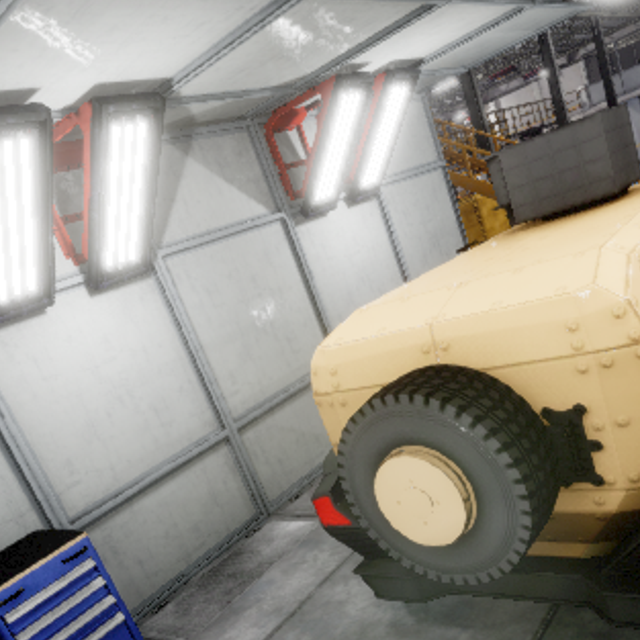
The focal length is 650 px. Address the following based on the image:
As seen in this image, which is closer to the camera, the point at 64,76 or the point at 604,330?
the point at 604,330

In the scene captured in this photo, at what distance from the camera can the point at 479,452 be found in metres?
2.62

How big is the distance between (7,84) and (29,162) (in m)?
0.58

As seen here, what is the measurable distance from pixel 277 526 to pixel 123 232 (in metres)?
3.17

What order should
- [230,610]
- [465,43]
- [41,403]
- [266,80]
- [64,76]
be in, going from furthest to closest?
[465,43] > [266,80] > [41,403] > [230,610] > [64,76]

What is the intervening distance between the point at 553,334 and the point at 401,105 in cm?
648

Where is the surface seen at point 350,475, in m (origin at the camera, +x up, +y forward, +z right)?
(-0.78, 3.13, 0.15)

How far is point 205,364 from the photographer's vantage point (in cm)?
677

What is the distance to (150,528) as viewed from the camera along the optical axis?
5.97m

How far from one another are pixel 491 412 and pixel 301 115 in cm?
644

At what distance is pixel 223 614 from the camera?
5158 millimetres

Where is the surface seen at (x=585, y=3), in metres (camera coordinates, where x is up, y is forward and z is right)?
(3.88, 8.99, 3.39)

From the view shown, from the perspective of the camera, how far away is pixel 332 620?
4.48 meters

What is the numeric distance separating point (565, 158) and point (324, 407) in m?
2.35

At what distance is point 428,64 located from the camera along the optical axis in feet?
29.9

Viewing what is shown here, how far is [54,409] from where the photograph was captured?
5611mm

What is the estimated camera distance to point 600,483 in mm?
2771

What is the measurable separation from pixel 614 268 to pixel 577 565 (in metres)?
1.48

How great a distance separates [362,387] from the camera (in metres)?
3.48

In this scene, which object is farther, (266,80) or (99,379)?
(266,80)

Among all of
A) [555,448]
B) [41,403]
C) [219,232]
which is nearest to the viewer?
[555,448]

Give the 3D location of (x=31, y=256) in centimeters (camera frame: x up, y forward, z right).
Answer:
(42, 531, -219)

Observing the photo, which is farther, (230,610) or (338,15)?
(338,15)
